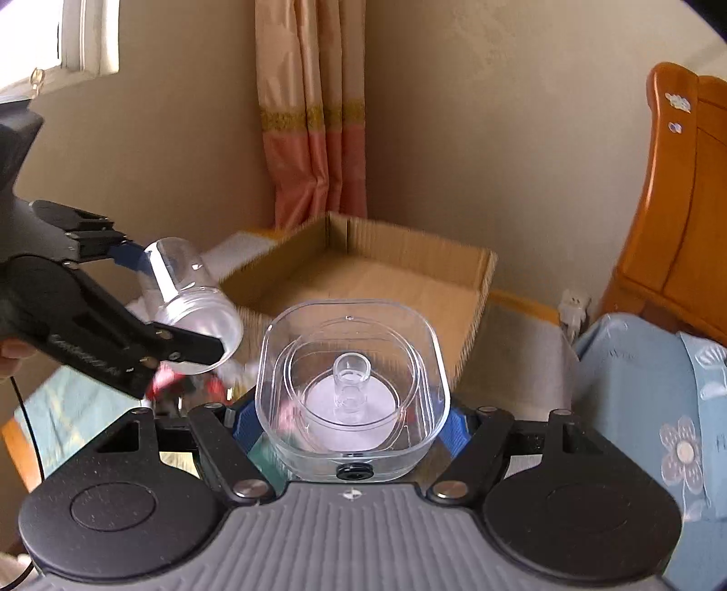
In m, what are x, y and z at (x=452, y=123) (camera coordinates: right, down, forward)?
(0.275, -0.506, 0.783)

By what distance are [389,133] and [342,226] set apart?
588 mm

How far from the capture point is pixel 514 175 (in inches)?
30.30

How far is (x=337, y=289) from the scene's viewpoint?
438 millimetres

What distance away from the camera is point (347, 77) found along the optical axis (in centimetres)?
64.9

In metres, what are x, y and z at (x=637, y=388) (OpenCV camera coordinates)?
(0.502, 0.134, 0.423)

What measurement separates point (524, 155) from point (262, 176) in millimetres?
686

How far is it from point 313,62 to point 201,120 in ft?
0.881

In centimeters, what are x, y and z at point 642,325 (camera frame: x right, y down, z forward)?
(64.3, 3.0, 54.0)

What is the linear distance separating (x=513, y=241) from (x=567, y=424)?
3.006ft

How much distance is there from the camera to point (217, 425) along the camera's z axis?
0.081 metres

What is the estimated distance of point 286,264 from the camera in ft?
1.429

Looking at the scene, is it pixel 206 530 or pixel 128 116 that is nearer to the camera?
pixel 206 530

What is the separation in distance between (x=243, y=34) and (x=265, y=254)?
606 mm

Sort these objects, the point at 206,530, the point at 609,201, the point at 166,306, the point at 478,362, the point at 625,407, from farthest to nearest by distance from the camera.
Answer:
the point at 609,201, the point at 625,407, the point at 478,362, the point at 166,306, the point at 206,530

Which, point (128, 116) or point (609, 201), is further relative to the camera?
point (609, 201)

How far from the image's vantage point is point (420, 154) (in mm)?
885

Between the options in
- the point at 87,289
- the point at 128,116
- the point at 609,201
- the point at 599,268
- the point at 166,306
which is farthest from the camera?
the point at 599,268

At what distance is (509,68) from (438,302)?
0.686 metres

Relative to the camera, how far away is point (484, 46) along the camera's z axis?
612 millimetres

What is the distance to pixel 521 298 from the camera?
450 mm

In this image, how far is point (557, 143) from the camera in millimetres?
655

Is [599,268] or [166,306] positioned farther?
[599,268]
